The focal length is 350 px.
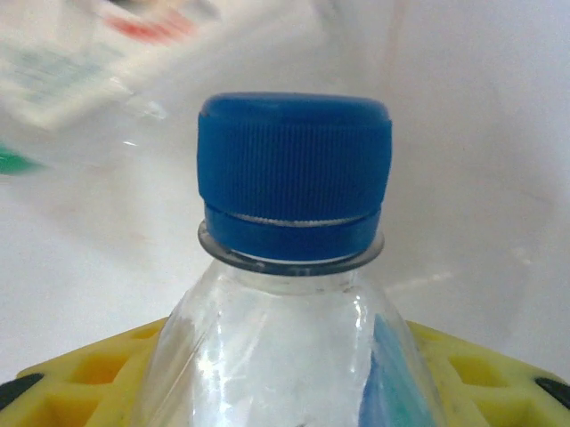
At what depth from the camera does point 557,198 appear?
0.386ft

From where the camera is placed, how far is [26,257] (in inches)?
7.13

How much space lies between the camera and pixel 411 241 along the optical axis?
13.3cm

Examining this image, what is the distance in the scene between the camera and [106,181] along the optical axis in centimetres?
15.8

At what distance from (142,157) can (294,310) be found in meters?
0.115

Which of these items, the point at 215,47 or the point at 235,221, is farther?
the point at 215,47

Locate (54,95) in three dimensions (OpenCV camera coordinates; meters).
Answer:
(-0.102, -0.053, 0.154)

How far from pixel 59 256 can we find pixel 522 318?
20.9cm

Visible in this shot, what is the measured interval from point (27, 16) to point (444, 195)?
186 millimetres

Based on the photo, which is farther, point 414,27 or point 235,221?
point 414,27

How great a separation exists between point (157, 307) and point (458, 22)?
0.169 metres

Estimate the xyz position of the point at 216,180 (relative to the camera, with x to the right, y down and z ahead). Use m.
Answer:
(-0.011, -0.006, 0.060)

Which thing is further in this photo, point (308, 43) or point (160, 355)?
point (308, 43)

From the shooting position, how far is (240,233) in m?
0.061

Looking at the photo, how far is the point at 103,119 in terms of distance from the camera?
151 millimetres

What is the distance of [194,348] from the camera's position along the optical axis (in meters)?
0.069

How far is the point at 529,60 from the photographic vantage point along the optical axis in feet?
0.363

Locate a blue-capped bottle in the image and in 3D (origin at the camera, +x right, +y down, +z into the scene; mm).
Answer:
(294, 169), at (2, -7, 55)
